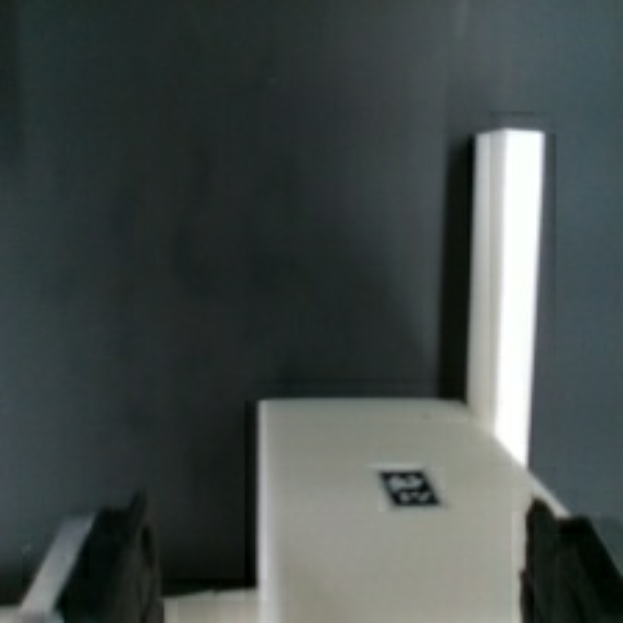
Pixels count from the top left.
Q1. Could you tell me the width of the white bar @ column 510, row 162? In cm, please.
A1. 3.4

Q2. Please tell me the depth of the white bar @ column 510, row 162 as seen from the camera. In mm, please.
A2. 225

